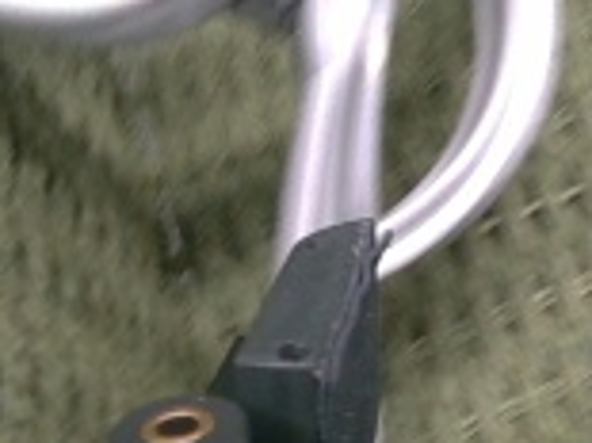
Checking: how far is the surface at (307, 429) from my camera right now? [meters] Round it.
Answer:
0.07
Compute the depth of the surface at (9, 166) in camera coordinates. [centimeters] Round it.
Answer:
16
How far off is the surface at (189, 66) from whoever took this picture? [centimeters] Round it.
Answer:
26
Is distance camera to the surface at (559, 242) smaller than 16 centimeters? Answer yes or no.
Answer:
No.
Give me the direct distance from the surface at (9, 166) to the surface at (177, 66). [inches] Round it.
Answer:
4
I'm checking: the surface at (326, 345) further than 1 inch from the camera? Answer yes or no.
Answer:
Yes.
